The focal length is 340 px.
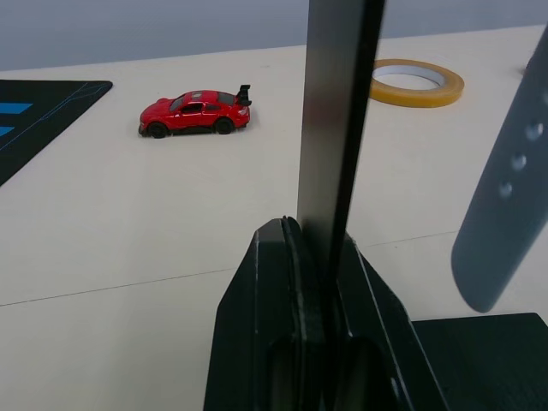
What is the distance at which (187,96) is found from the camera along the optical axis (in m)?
0.31

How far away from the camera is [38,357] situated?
0.15 metres

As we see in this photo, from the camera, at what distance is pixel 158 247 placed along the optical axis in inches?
7.95

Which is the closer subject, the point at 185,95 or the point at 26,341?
the point at 26,341

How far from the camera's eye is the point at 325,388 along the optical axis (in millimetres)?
64

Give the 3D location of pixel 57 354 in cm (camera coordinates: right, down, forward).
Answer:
(-9.7, 6.7, 15.3)

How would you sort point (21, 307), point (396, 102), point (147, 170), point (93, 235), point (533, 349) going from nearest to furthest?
point (533, 349), point (21, 307), point (93, 235), point (147, 170), point (396, 102)

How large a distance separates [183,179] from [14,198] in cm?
12.3

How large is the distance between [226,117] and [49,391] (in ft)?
0.76

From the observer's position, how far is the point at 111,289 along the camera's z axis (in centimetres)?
17.9

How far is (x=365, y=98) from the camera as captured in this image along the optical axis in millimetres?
49

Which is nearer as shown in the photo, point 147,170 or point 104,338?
point 104,338

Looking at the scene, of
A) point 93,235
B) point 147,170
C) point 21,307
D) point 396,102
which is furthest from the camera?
point 396,102

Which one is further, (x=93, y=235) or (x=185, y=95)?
(x=185, y=95)

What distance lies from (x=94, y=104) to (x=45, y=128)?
2.39 inches

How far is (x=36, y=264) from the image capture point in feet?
0.64

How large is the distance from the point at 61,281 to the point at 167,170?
0.11 m

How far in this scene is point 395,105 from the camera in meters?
0.34

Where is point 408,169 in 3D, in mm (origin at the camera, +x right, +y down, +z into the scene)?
(104, -29, 251)

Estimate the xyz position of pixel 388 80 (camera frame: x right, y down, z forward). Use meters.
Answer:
(0.137, -0.146, 0.383)

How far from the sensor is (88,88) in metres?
0.40

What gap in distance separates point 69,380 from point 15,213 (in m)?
0.14
